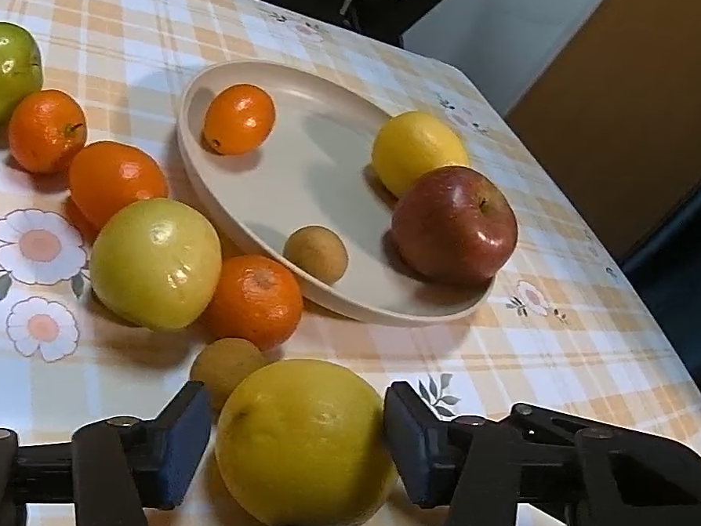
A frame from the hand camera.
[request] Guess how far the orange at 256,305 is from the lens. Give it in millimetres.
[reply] Around 210mm.
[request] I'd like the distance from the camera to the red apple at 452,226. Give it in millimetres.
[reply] Approximately 276mm.
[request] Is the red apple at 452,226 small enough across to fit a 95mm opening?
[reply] Yes.
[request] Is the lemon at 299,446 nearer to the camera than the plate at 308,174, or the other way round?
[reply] The lemon, I think.
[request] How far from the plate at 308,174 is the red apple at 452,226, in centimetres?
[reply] 9.1cm or so.
